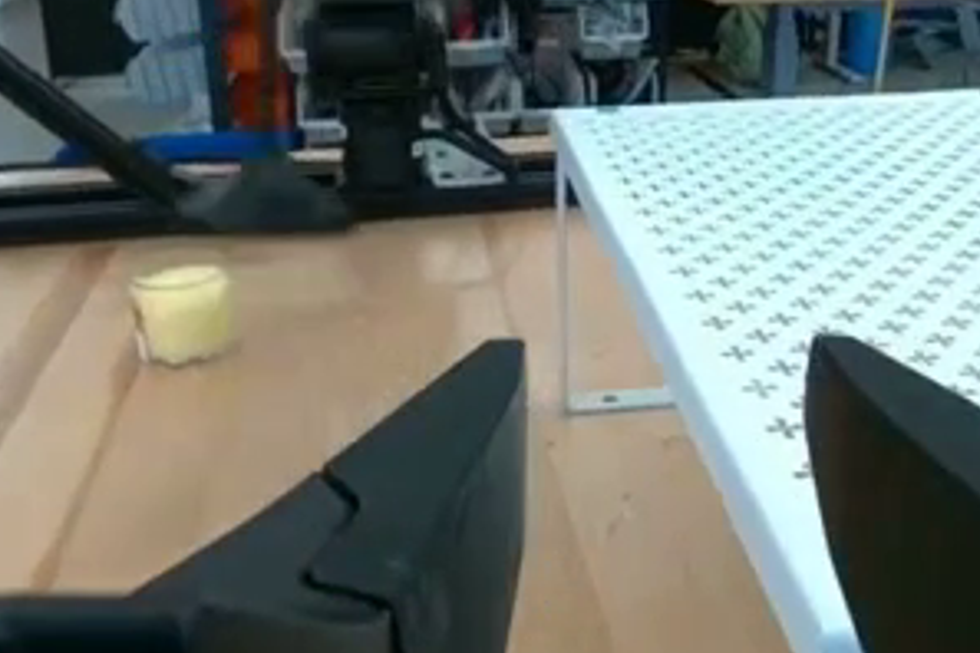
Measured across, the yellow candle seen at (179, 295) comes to 4 centimeters.
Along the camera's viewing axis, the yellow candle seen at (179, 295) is 53 centimeters out.
